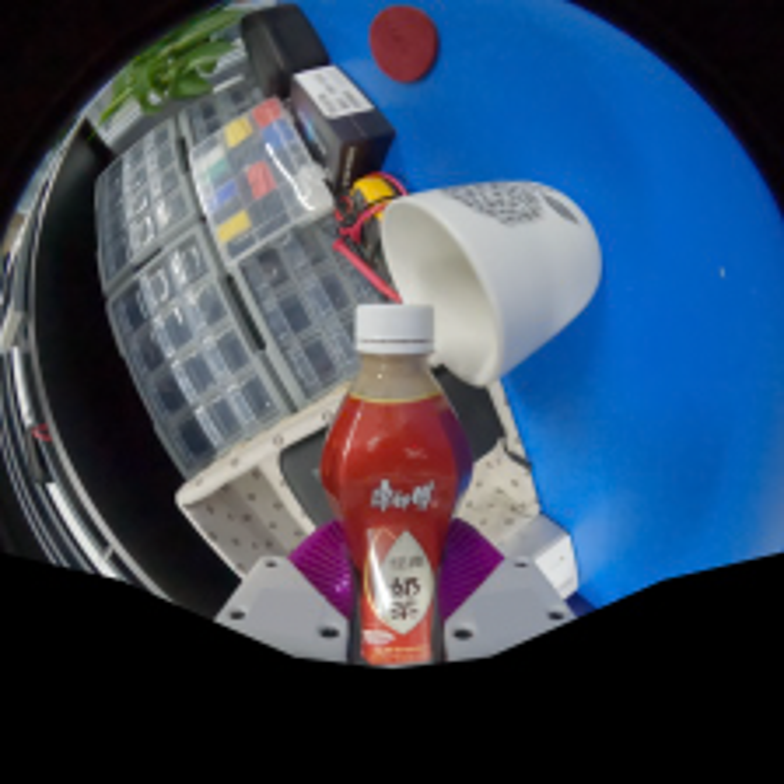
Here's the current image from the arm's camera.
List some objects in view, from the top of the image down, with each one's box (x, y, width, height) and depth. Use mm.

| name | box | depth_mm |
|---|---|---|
| clear plastic organizer box | [189, 98, 143, 168] | 239 |
| white cup | [382, 182, 220, 203] | 87 |
| red cable | [340, 200, 48, 45] | 236 |
| clear plastic organizer box | [234, 217, 148, 193] | 327 |
| clear plastic organizer box | [108, 228, 182, 248] | 302 |
| red cable | [332, 238, 70, 66] | 293 |

